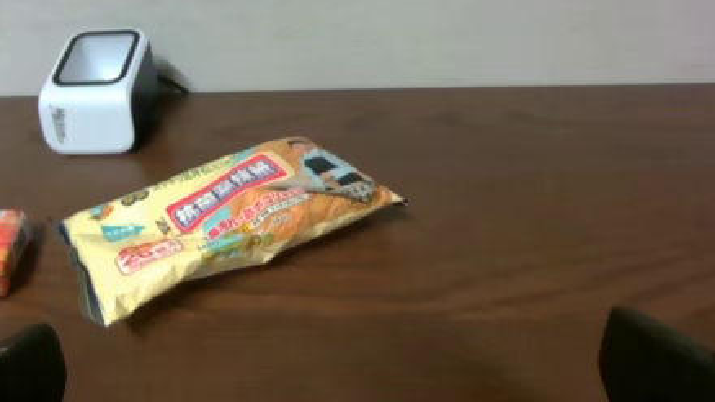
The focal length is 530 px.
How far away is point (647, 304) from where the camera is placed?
0.330 meters

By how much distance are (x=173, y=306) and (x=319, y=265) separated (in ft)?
0.317

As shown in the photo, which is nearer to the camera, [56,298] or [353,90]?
[56,298]

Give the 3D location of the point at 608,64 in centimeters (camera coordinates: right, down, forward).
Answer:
(27.4, -15.1, 59.3)

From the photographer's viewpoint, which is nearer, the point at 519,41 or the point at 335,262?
the point at 335,262

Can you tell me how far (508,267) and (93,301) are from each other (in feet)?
0.856

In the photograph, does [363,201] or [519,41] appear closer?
[363,201]

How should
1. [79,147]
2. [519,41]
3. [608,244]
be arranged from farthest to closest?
[519,41] > [79,147] > [608,244]

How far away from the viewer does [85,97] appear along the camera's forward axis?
0.450 metres

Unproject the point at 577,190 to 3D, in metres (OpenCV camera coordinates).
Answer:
(0.172, -0.009, 0.430)

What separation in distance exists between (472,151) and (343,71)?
18.9cm

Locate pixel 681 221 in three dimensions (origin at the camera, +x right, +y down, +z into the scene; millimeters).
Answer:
(233, 14, 398)

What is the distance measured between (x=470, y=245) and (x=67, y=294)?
0.271 metres

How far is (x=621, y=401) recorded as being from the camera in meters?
0.095

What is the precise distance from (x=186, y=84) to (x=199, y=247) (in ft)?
1.103

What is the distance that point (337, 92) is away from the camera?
598mm

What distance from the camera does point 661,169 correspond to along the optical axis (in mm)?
458

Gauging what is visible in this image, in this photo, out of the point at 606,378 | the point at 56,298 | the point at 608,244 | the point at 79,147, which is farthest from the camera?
the point at 79,147

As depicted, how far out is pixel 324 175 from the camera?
0.374m

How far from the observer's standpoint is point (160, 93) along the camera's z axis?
59.8 cm

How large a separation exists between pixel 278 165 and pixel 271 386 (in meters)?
0.154

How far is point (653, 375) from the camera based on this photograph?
0.281ft

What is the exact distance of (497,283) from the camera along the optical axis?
1.129 feet
